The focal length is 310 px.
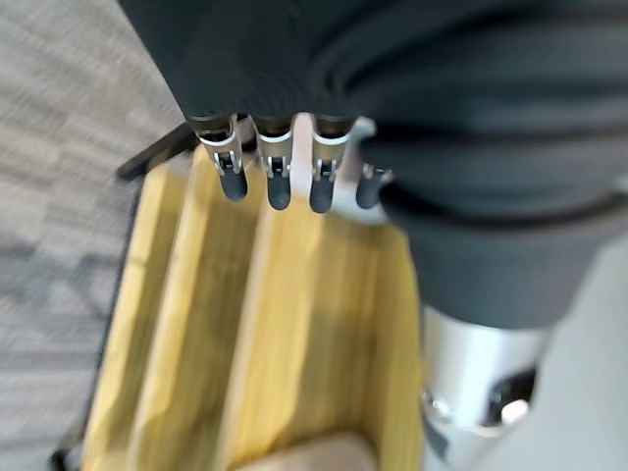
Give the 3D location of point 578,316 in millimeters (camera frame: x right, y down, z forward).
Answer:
(251, 60, 293)

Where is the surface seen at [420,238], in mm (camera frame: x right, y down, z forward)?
(23, -4, 69)

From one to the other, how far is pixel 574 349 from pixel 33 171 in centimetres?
76.9

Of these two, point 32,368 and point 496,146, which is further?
point 32,368

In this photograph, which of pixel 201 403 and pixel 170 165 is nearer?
pixel 201 403

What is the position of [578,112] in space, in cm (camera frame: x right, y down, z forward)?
(3.6, -2.0, 4.1)

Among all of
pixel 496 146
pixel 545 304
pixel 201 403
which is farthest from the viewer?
pixel 201 403

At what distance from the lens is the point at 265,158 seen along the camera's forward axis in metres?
0.15

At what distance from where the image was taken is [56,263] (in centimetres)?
51.3

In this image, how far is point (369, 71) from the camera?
50mm

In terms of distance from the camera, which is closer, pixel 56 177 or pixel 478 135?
pixel 478 135

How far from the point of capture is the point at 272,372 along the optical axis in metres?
0.30

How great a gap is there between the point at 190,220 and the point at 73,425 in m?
0.45

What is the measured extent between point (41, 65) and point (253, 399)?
0.63 metres

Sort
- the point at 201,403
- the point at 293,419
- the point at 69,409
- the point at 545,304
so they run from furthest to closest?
1. the point at 69,409
2. the point at 201,403
3. the point at 293,419
4. the point at 545,304

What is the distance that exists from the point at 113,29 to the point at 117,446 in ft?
2.41

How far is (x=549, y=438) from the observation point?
0.949ft

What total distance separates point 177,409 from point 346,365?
8.90 inches

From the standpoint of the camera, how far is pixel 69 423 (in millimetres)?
528

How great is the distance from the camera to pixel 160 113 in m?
0.62

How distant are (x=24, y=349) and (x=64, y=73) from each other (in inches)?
18.29

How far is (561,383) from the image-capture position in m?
0.29

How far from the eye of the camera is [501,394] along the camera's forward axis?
9.8 centimetres
